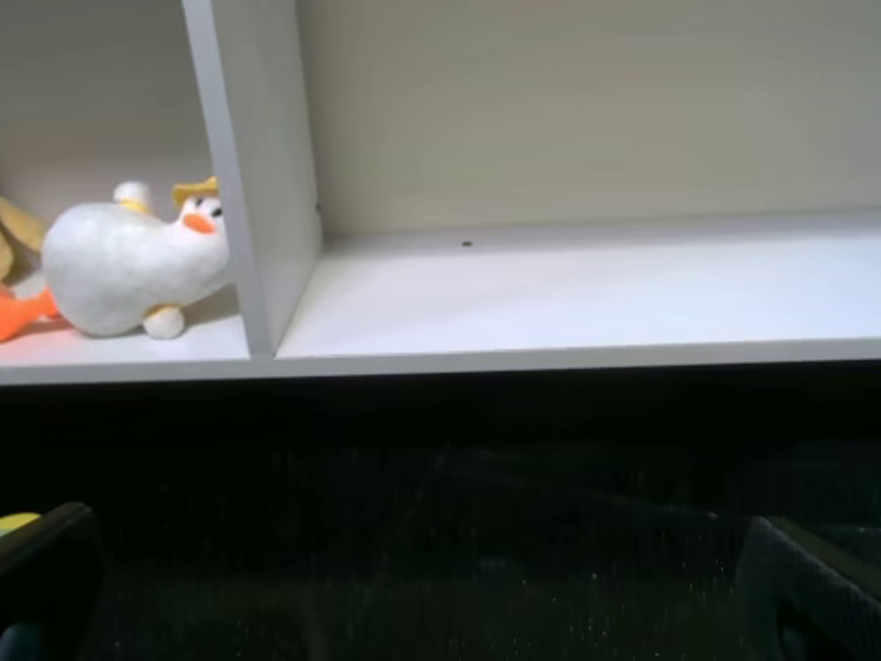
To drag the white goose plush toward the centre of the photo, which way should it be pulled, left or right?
Right.
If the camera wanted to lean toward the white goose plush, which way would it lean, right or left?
Left.
